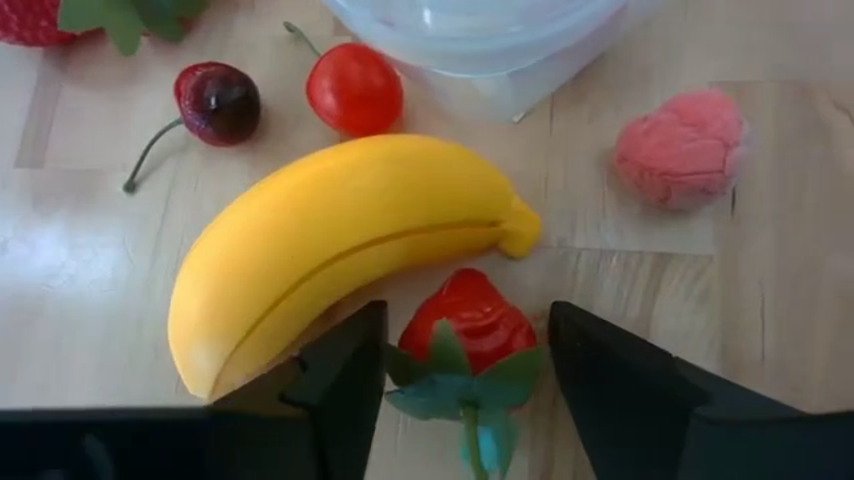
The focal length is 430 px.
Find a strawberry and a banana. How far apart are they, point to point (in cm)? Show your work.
Strawberry: pixel (467, 324), depth ≈ 9.5 cm
Banana: pixel (335, 247), depth ≈ 9.2 cm
Gap in the image plane ≈ 3.3 cm
Depth gap = 9.5 − 9.2 = 0.3 cm
Total distance = √(gap in the image plane² + depth gap²) = √(3.3² + 0.3²) = 3.3 cm
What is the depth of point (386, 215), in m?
0.093
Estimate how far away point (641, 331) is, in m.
0.108
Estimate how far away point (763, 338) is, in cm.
10.4
